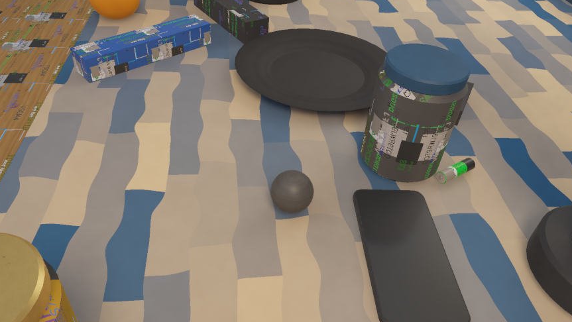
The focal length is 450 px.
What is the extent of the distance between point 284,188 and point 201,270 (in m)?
0.106

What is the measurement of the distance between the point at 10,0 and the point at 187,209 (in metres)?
2.583

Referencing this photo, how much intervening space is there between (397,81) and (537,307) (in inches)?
9.22

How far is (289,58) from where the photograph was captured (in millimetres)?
690

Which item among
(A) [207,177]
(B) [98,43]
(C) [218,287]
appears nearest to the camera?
(C) [218,287]

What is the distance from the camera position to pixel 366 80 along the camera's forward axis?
2.145 feet

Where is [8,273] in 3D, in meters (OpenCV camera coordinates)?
(-0.129, 0.052, 0.207)

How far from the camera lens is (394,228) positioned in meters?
0.433

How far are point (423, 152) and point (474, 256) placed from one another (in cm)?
11.3

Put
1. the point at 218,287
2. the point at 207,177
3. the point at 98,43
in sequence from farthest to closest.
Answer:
the point at 98,43 > the point at 207,177 > the point at 218,287

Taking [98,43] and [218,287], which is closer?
[218,287]

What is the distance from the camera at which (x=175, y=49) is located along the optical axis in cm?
67.3

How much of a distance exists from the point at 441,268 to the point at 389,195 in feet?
0.311

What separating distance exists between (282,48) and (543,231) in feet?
1.478

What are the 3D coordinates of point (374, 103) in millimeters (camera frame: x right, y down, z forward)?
(92, -61, 470)

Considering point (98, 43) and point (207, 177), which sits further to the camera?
point (98, 43)

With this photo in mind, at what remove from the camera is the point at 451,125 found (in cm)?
45.5

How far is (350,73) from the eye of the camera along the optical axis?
26.26 inches

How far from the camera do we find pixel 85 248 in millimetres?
400

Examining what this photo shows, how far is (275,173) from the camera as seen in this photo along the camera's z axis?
0.494 metres

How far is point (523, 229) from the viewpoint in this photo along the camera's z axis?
0.456 metres

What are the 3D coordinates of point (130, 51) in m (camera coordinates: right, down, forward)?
(-0.216, -0.153, 0.622)
